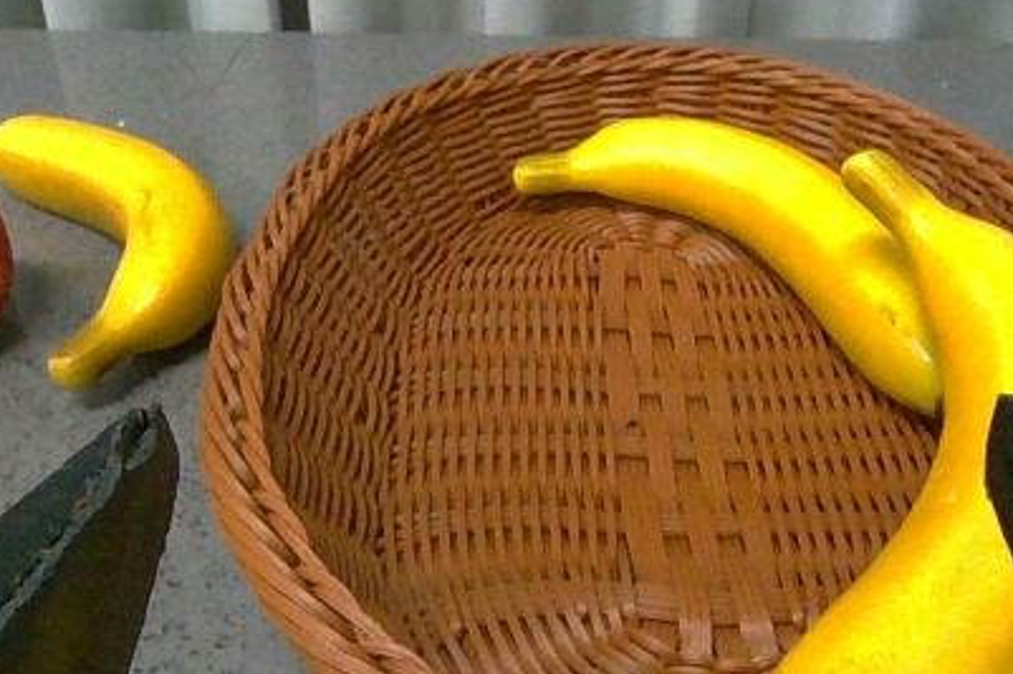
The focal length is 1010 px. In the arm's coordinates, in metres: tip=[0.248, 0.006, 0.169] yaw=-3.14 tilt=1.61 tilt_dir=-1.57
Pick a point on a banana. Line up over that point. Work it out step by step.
Banana: pixel (117, 183)
Where the gripper would land: below the image
Error right in the image ≈ -0.149 m
Error up in the image ≈ 0.272 m
Image right, in the arm's axes = (cos(yaw), sin(yaw)) = (cos(-3.14), sin(-3.14)) = (-1.000, -0.002)
Image up, in the arm's axes = (-sin(yaw), cos(yaw)) = (0.002, -1.000)
Move = error right × image right + error up × image up = -0.149 × (-1.000, -0.002) + 0.272 × (0.002, -1.000) = (0.150, -0.272) m
New position = tip + move = (0.248, 0.006) + (0.150, -0.272) = (0.398, -0.266) m
Distance to move = √(0.150² + (-0.272)²) = 0.311 m
Already lined up (within 0.02 m)? 0.311 ≥ 0.02, so no
